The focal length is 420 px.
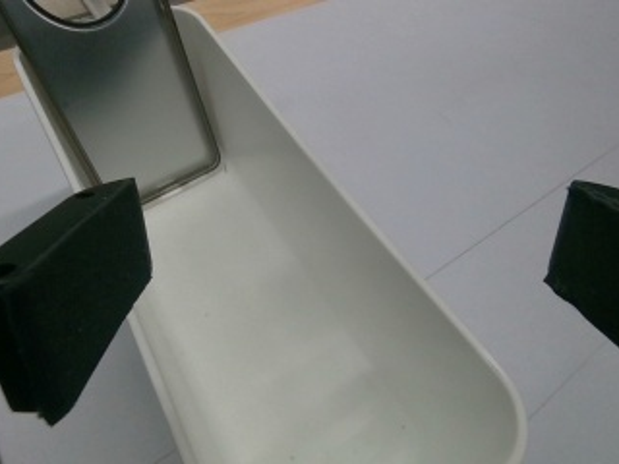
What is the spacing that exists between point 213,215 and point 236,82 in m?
0.090

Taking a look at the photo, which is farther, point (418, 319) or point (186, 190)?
point (186, 190)

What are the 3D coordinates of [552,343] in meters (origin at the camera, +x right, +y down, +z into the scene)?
(0.143, 0.066, 0.241)

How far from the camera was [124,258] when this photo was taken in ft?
0.271

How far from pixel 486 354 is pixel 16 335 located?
5.11 inches

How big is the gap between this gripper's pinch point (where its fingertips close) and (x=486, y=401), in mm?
91

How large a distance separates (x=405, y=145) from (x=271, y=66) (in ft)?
0.463

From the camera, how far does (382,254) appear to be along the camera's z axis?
0.544ft

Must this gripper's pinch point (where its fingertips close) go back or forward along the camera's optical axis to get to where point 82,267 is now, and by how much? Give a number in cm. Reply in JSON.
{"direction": "back", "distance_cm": 3.7}

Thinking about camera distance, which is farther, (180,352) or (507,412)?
(180,352)

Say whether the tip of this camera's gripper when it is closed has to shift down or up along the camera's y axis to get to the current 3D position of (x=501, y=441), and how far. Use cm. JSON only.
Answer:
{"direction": "down", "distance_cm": 7.2}

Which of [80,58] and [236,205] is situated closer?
[80,58]

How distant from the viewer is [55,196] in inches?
11.00

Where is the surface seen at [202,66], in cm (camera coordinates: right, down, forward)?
(-6.6, -10.2, 26.1)

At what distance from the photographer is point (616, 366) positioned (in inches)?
9.27

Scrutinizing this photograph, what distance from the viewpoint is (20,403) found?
0.062 meters

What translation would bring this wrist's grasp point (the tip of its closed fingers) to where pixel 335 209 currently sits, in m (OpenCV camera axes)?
(0.003, -0.005, 0.076)

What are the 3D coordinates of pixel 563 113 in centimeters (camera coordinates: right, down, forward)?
(22.4, -10.5, 36.0)

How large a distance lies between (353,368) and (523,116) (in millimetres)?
268

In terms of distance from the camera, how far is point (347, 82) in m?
0.365

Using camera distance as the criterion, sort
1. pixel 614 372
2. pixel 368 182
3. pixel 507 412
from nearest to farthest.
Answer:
pixel 507 412 → pixel 614 372 → pixel 368 182

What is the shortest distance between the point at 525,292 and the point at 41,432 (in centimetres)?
27.5

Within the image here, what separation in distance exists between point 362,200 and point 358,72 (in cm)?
14.5

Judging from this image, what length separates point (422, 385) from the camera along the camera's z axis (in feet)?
0.601

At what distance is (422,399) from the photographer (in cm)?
18.8

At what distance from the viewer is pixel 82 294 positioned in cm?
7.1

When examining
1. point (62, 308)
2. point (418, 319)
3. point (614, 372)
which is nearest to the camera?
point (62, 308)
